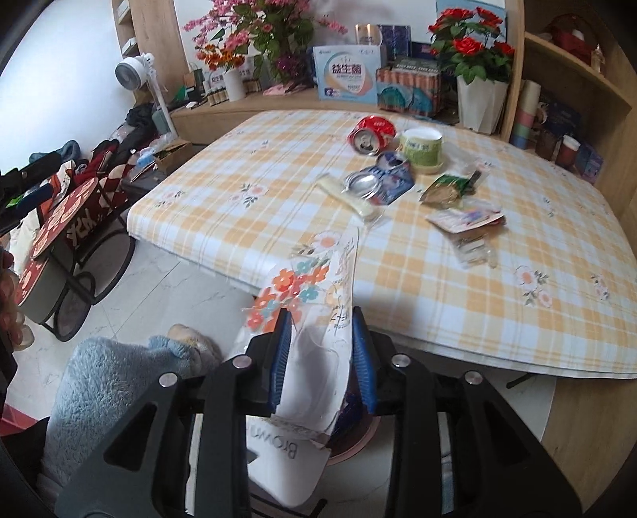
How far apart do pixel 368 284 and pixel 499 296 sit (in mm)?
158

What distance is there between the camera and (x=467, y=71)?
15.98 inches

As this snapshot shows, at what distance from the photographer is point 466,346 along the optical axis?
0.677ft

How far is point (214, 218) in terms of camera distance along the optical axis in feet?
1.171

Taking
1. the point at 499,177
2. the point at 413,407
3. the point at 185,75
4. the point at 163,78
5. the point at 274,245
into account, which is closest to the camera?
the point at 413,407

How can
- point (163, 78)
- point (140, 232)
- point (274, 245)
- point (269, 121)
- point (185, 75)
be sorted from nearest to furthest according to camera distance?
1. point (274, 245)
2. point (140, 232)
3. point (269, 121)
4. point (163, 78)
5. point (185, 75)

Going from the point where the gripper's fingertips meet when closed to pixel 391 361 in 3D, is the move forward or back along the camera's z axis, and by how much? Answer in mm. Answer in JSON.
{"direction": "back", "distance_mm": 54}

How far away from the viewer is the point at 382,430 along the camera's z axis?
1.698ft

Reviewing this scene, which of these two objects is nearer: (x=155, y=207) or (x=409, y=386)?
(x=409, y=386)

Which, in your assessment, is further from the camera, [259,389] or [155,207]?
[155,207]

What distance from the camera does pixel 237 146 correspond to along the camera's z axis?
535 mm

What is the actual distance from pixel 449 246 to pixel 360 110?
2.188 ft

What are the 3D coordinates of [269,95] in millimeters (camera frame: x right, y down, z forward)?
(-253, -819, 1050)

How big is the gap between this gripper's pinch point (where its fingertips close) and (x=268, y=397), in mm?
67

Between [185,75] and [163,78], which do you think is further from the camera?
[185,75]

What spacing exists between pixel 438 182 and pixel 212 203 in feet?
1.217

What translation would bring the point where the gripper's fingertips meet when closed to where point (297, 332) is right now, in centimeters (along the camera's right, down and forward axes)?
(-1.4, 1.0, 1.4)

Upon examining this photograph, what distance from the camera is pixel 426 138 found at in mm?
342

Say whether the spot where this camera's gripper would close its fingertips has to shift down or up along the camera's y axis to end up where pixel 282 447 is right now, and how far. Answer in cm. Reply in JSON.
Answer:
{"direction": "down", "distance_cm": 5.7}

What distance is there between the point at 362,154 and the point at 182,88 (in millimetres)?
1758

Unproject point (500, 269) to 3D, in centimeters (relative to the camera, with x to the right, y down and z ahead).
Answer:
(22.6, 1.8, 24.4)

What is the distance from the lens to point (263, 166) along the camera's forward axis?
0.447m

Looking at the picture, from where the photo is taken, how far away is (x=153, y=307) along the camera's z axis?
2.757ft

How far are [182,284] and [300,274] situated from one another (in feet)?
3.001

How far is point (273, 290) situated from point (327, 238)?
13.4 cm

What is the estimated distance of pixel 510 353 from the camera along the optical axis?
18.7 centimetres

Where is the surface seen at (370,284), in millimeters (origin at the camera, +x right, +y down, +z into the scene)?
(55, 31, 256)
